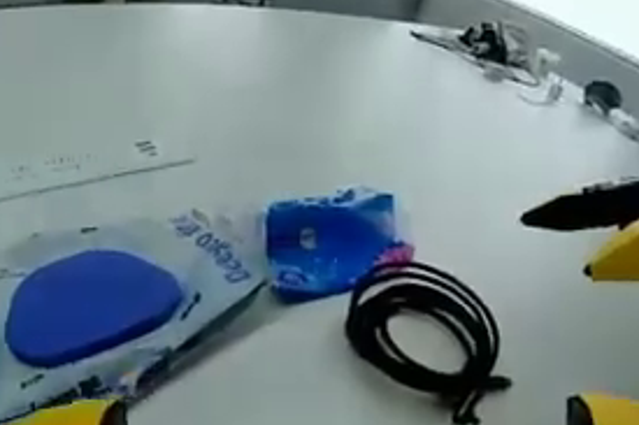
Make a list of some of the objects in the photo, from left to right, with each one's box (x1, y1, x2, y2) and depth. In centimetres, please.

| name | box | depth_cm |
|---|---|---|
| blue oval object | [5, 251, 184, 367] | 24.3 |
| blue plastic wrapper | [265, 188, 414, 302] | 37.3 |

